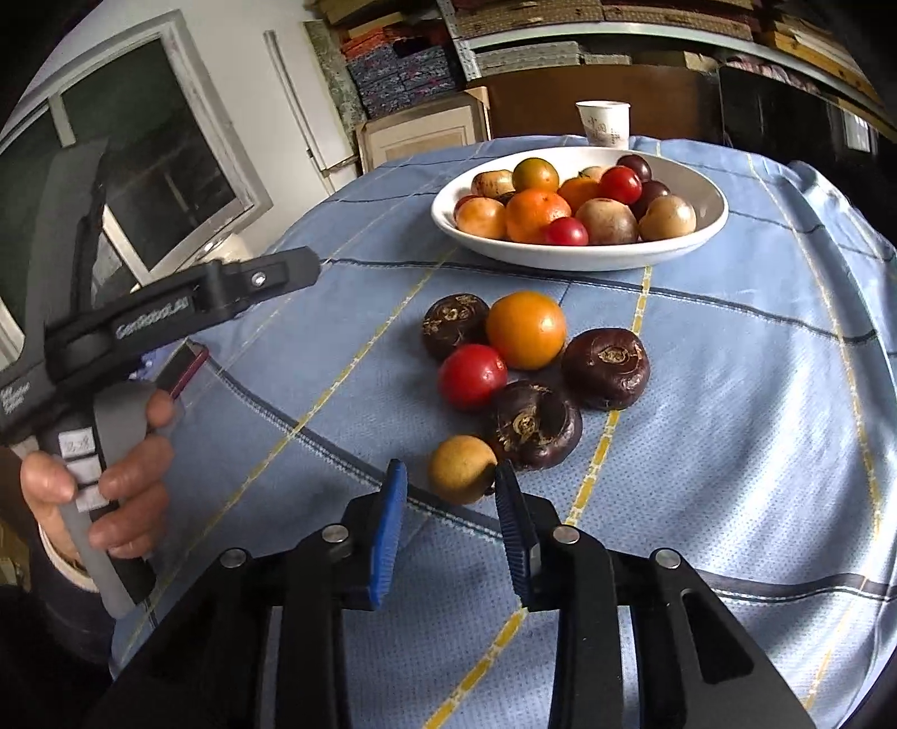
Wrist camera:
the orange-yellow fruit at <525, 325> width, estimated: 4 centimetres.
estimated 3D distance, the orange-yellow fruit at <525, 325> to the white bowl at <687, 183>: 26 centimetres.
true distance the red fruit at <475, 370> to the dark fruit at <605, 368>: 6 centimetres.
